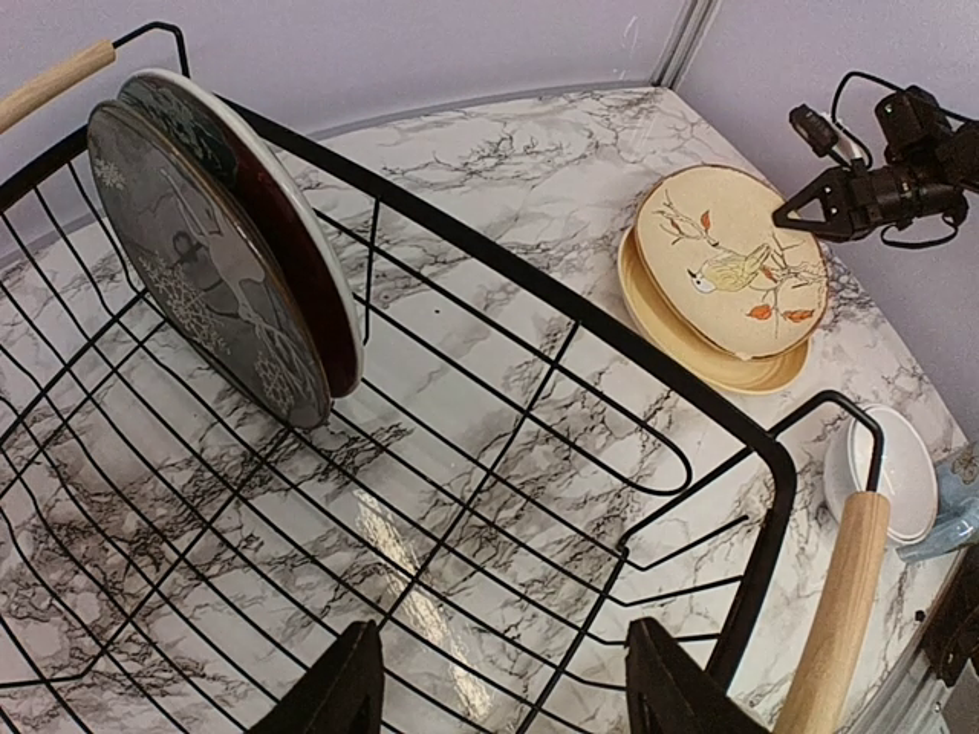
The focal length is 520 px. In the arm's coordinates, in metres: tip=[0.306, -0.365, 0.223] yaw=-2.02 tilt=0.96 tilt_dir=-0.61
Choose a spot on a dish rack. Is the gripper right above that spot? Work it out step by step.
Dish rack: at (834, 610)
Where the gripper would land: (431, 647)
Offset right in the picture ≈ 0.108 m
Offset up in the picture ≈ -0.001 m
Picture right, in the arm's axes = (cos(yaw), sin(yaw)) = (cos(-2.02), sin(-2.02)) = (-0.434, -0.901)
Picture up, in the arm's axes = (-sin(yaw), cos(yaw)) = (0.901, -0.434)
Move = offset right * picture right + offset up * picture up = 0.108 * (-0.434, -0.901) + (-0.001) * (0.901, -0.434) = (-0.048, -0.097) m
Goal = tip + move = (0.306, -0.365) + (-0.048, -0.097) = (0.258, -0.462) m
Length of the move = sqrt((-0.048)^2 + (-0.097)^2) = 0.108 m
Lined up (within 0.02 m)? 0.108 >= 0.02, so no
